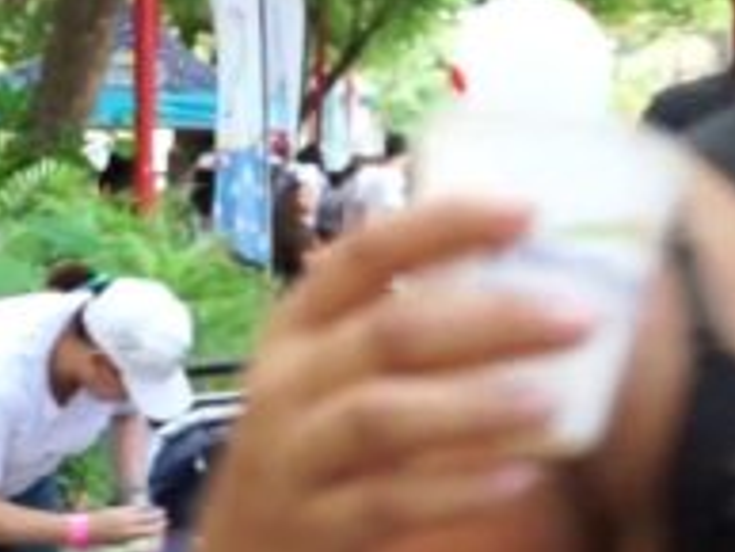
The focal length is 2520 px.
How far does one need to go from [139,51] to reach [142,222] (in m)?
1.05

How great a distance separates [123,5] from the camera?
53.8 ft

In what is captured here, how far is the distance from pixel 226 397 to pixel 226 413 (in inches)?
17.3

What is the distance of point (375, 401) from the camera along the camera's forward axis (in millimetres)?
1096

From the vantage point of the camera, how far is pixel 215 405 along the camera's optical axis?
593 centimetres

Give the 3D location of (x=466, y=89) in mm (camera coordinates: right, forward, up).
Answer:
(45, 1153, 85)

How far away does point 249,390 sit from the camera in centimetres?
118

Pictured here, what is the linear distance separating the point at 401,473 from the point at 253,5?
15.1 meters

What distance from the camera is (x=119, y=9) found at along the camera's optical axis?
53.4 ft

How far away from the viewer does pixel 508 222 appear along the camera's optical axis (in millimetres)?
1087

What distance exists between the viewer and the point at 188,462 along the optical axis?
228 inches

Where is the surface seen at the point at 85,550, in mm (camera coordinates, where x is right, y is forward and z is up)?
(-661, 5936, -643)

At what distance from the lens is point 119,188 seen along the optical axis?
56.0ft

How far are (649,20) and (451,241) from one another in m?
52.8

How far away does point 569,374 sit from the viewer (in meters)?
1.11

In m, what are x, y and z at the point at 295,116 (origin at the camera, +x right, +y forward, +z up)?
(-0.65, 22.59, 1.43)

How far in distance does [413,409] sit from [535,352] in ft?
0.19

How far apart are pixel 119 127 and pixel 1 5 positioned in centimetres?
547
